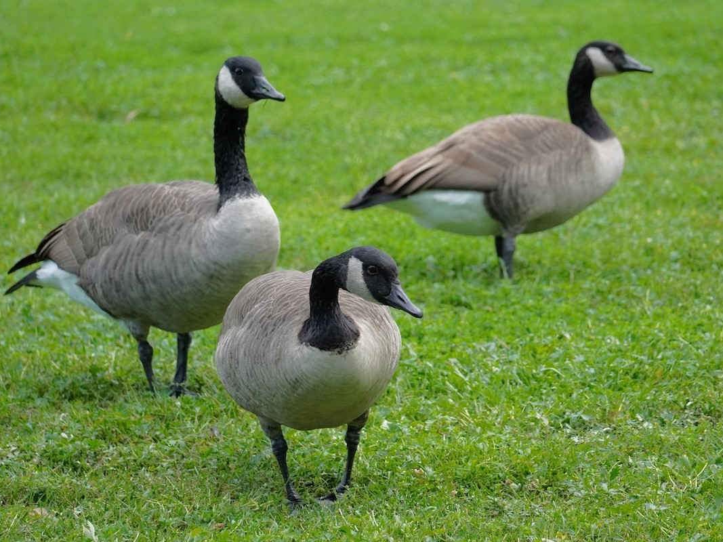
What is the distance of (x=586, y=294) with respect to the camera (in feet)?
46.0

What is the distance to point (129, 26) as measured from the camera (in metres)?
33.8

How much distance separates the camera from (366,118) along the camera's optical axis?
962 inches

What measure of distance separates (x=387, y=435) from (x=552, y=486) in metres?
1.44

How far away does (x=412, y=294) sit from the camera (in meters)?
14.5

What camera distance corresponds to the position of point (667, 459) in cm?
916

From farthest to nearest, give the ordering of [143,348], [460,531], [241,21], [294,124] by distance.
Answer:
[241,21]
[294,124]
[143,348]
[460,531]

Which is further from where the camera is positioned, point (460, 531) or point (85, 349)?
point (85, 349)

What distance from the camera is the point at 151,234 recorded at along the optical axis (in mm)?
11111

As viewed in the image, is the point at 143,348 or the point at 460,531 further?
the point at 143,348

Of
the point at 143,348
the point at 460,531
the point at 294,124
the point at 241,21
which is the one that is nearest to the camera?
the point at 460,531

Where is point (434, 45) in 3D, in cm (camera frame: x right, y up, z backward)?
(124, 387, -3079)

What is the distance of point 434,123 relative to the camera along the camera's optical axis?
23.6m

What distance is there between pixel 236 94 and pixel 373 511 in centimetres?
351

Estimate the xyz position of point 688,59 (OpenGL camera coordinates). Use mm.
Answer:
(5103, 3309, -28042)

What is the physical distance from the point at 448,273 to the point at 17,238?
14.3 feet

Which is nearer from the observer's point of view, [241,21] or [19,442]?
[19,442]

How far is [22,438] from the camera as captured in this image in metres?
10.4

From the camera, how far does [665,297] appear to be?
13.6m

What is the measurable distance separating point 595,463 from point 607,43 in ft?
25.2

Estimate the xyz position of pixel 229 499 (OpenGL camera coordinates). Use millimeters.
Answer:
(-671, -1162, -9106)

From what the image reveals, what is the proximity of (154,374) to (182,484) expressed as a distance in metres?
3.13

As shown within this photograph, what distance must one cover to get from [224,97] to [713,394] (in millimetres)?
3556
